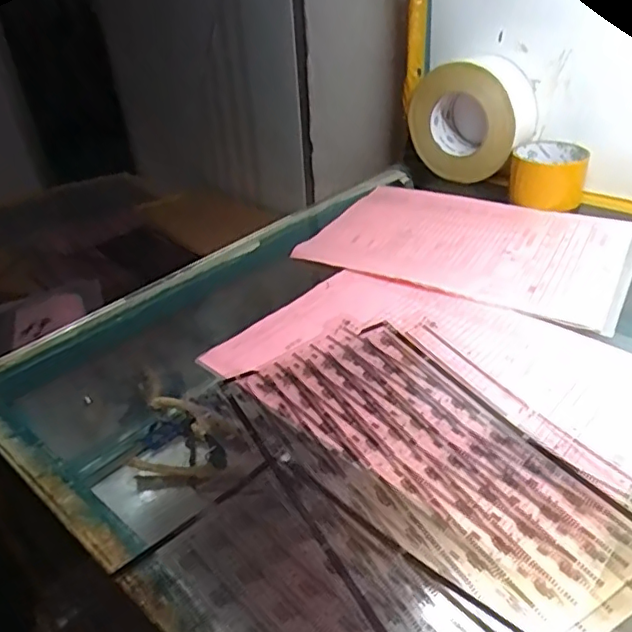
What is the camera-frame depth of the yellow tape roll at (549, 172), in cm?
66.3
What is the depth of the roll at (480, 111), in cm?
70.5
